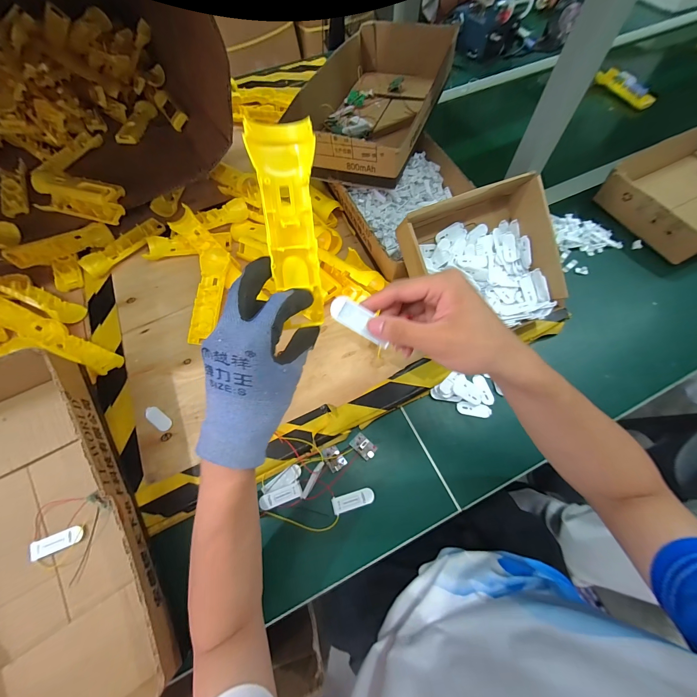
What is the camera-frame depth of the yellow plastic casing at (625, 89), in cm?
81.4
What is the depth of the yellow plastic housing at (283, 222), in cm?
25.5
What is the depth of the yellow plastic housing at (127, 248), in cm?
58.7
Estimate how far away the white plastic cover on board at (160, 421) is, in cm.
45.1
